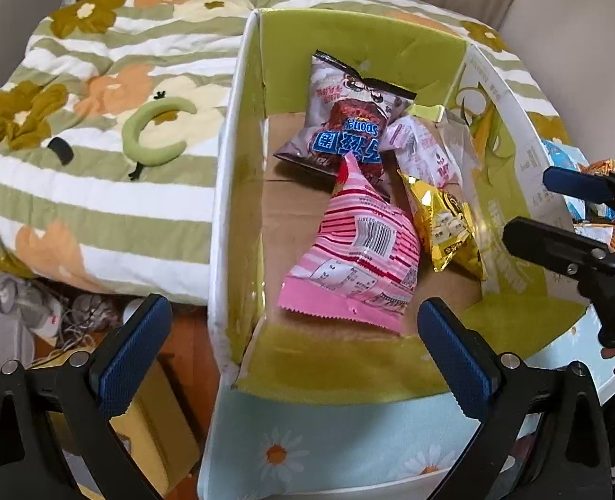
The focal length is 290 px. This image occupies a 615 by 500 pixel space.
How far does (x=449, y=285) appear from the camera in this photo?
263 mm

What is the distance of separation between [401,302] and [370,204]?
7.9 cm

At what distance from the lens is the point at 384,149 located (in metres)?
0.259

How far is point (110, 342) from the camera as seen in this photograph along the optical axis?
0.231 feet

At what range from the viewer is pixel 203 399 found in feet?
2.668

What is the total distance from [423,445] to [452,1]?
1.640 metres

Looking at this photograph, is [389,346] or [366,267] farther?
[389,346]

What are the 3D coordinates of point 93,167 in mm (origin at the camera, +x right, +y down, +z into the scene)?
(-465, -168, 489)

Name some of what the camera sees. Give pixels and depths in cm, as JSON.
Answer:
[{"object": "pink striped packet", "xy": [357, 248], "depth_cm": 19.1}, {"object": "daisy-print cloth", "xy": [320, 441], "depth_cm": 21.5}]

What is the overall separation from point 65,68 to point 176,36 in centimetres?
35.9

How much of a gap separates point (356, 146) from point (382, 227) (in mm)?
83

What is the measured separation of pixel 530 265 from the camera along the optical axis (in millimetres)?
205

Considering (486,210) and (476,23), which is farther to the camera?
(476,23)

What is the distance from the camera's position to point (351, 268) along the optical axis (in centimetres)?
18.8

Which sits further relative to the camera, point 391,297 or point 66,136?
point 66,136

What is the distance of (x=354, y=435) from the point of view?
0.218 meters

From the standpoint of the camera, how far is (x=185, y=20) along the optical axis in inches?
24.45

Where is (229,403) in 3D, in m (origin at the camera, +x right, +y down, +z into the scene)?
(-0.057, 0.118, 0.194)
